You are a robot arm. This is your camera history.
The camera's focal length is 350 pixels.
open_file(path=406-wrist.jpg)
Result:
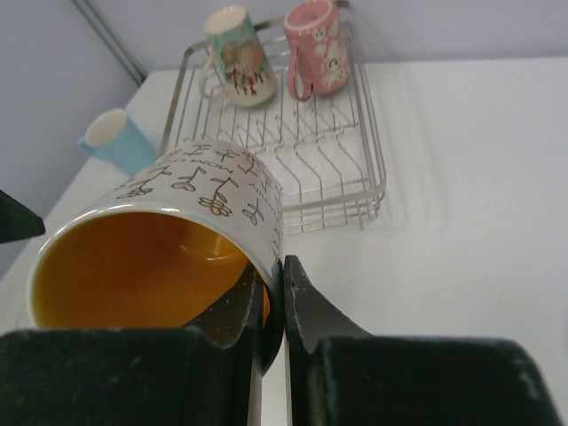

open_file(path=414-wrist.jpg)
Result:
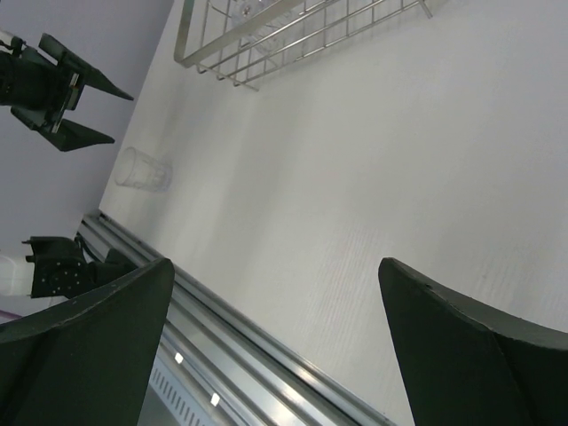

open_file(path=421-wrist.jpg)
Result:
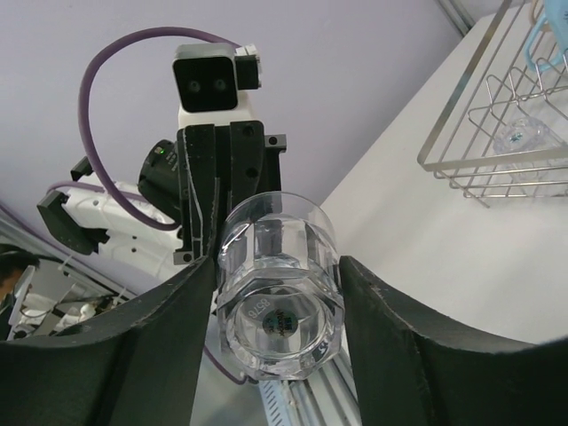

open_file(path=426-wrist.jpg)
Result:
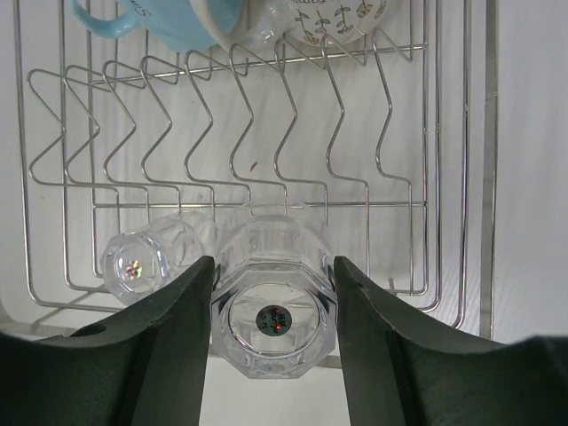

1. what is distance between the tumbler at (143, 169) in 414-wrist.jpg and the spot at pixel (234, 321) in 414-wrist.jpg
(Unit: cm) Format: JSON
{"estimate_cm": 29.2}
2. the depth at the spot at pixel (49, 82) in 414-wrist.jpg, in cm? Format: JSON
{"estimate_cm": 41.5}
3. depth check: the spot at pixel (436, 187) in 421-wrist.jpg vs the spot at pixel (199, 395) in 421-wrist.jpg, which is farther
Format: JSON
{"estimate": "spot at pixel (199, 395) in 421-wrist.jpg"}
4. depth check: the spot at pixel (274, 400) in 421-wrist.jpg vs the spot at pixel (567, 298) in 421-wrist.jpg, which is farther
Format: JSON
{"estimate": "spot at pixel (274, 400) in 421-wrist.jpg"}
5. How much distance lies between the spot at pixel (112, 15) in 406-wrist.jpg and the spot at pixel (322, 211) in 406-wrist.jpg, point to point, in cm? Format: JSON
{"estimate_cm": 68.3}
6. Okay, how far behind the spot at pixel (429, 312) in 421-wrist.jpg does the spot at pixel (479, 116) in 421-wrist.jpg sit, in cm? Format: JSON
{"estimate_cm": 48.4}
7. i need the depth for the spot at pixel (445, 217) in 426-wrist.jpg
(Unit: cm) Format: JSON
{"estimate_cm": 26.2}
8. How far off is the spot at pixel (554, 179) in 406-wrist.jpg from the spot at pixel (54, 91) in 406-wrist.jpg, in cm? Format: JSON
{"estimate_cm": 90.1}
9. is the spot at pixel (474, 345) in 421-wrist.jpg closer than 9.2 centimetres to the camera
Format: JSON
{"estimate": true}
